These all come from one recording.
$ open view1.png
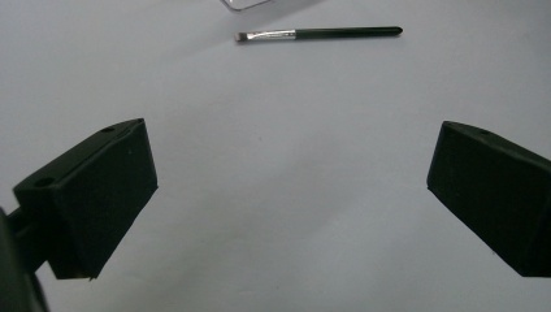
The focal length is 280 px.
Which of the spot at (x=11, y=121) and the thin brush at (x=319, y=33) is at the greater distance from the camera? The thin brush at (x=319, y=33)
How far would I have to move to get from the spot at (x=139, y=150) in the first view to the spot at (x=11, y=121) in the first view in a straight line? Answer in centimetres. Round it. Roughly 15 cm
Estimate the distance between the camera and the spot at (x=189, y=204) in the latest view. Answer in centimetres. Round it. Roughly 16 cm
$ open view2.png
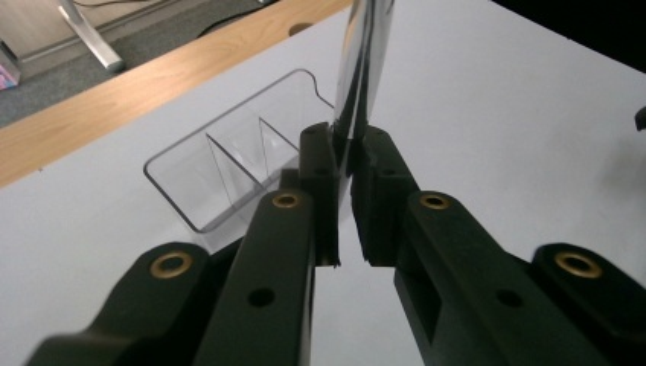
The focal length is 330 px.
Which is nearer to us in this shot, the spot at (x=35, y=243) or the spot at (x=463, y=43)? The spot at (x=35, y=243)
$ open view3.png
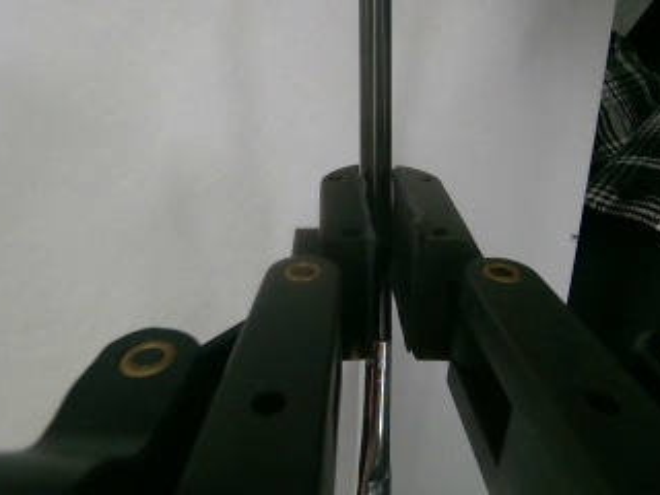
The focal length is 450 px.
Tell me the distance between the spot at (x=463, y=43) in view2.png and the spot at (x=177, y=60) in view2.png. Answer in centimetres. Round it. Roughly 37 cm
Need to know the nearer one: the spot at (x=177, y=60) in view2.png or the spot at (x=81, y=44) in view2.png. The spot at (x=177, y=60) in view2.png
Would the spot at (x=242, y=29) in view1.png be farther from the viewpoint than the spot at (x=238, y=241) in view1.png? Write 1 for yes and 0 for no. 1
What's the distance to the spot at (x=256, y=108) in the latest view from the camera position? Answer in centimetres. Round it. Roughly 18 cm
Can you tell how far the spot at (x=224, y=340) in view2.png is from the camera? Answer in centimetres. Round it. Roughly 5 cm
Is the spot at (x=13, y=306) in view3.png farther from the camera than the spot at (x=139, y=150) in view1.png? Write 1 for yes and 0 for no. 1
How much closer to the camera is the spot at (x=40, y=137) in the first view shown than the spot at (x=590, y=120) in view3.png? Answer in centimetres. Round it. 4 cm
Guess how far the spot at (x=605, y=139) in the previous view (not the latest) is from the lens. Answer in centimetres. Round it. Roughly 36 cm
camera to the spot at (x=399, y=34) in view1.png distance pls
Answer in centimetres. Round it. Roughly 26 cm
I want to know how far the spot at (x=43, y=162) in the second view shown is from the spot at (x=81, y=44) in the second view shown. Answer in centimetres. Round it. Roughly 147 cm
